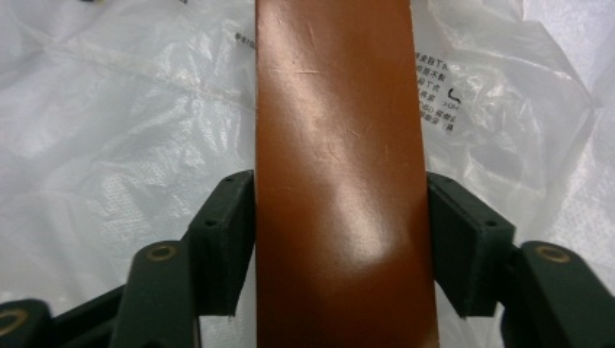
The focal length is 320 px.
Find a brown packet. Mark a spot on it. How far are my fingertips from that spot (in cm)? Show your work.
Where the fingertips would meet: pixel (331, 192), depth ≈ 11.2 cm
Brown packet: pixel (341, 181), depth ≈ 8.9 cm
Ahead = object depth − fingertip depth = 8.9 − 11.2 = -2.3 cm
Right of the fingertips ≈ 0.1 cm
Down from the fingertips ≈ -0.4 cm
Total distance = √(ahead² + right² + down²) = √((-2.3)² + 0.1² + (-0.4)²) = 2.3 cm
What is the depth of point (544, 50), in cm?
16.1
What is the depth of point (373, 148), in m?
0.09
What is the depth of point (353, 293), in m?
0.08
